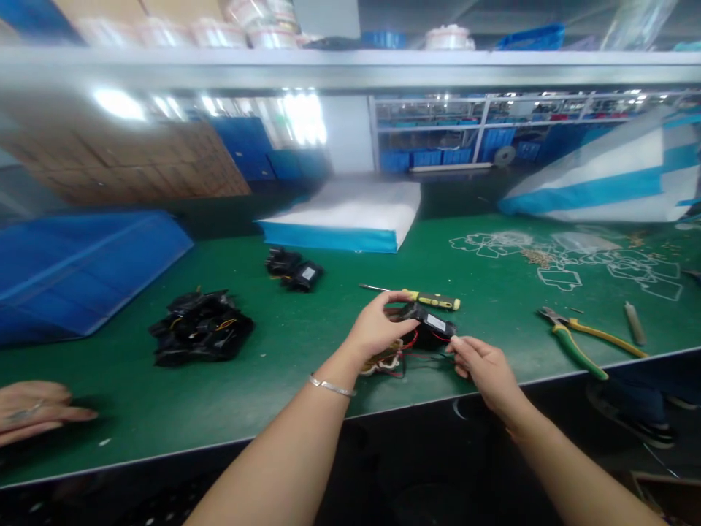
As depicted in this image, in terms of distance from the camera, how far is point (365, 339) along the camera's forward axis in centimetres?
28.7

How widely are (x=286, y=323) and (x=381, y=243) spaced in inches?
12.79

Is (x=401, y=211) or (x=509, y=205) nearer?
(x=401, y=211)

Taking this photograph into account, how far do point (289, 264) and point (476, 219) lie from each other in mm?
645

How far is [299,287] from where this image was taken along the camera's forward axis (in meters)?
0.517

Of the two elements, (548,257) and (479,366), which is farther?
(548,257)

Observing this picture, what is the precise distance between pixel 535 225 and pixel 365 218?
1.813 feet

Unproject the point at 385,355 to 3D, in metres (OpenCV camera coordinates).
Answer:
(0.055, 0.186, 0.347)

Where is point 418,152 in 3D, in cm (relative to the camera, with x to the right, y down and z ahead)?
(114.9, -245.9, 373.6)

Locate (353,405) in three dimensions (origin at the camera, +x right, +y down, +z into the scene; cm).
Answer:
(0.6, 26.3, 32.3)

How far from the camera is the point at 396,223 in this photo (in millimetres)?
581

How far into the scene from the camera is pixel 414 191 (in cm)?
82.3

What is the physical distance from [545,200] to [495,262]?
37.3cm

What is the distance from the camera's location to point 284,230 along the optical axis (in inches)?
26.95

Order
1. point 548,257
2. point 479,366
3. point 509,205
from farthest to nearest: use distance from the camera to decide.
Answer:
point 509,205 > point 548,257 > point 479,366

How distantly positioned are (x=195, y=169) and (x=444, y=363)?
8.326 ft

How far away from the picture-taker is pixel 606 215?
0.538m

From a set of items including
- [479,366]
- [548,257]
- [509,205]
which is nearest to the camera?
[479,366]

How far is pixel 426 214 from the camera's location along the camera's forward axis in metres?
4.183

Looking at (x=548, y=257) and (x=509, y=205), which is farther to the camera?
(x=509, y=205)

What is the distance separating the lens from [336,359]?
27.9cm

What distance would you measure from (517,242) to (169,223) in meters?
0.950

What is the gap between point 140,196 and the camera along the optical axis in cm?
221.0
